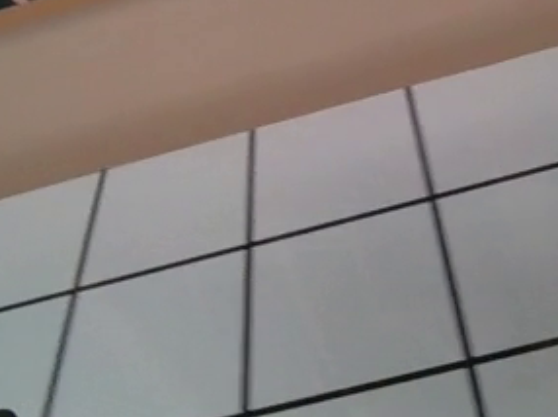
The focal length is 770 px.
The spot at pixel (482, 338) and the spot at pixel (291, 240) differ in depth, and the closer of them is the spot at pixel (482, 338).
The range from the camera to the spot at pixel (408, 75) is 0.479 metres.
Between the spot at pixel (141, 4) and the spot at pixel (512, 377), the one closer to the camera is the spot at pixel (512, 377).
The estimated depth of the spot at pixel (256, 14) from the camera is 0.454 metres.
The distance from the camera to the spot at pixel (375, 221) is 0.397 metres.
